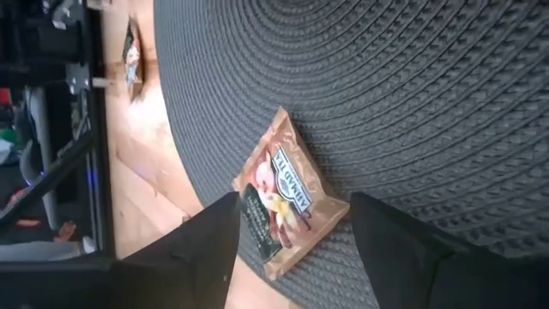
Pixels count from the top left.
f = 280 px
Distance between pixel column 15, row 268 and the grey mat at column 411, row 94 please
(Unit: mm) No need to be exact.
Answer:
Around 110 millimetres, point to point.
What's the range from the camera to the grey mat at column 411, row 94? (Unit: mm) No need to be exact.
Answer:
Approximately 99 millimetres.
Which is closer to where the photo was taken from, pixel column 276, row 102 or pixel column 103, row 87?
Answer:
Looks like pixel column 276, row 102.
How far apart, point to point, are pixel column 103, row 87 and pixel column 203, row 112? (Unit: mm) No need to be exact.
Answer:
~311 millimetres
